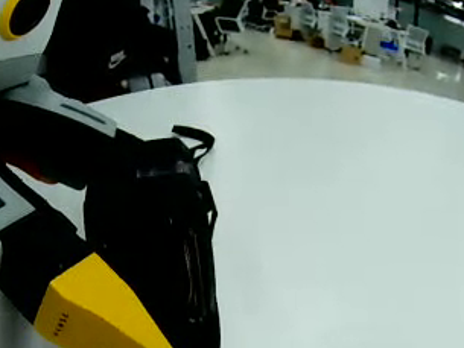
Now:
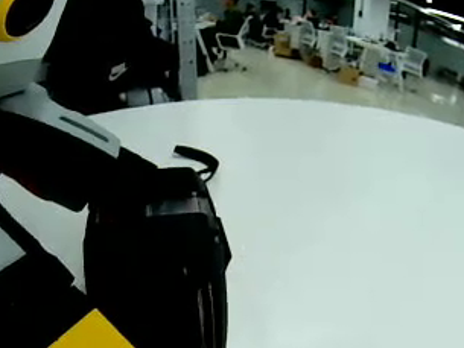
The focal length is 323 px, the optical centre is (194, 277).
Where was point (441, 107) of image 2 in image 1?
[446, 84]
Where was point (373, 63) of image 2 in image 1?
[375, 41]
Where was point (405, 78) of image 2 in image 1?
[408, 56]
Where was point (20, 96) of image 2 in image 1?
[24, 87]
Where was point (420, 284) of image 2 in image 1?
[416, 252]
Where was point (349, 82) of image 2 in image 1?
[351, 62]
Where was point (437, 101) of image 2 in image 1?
[441, 78]
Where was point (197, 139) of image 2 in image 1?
[194, 119]
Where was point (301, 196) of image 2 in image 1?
[297, 170]
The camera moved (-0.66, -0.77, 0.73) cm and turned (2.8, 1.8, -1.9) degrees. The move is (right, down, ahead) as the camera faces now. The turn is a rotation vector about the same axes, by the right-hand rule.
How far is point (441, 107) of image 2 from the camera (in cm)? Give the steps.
Same point in image 1: (446, 84)
Lens distortion: too large to triangulate
Depth by eye: about 272.5 cm
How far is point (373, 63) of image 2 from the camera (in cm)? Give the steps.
Same point in image 1: (375, 41)
Lens distortion: too large to triangulate
Depth by eye: about 286.4 cm
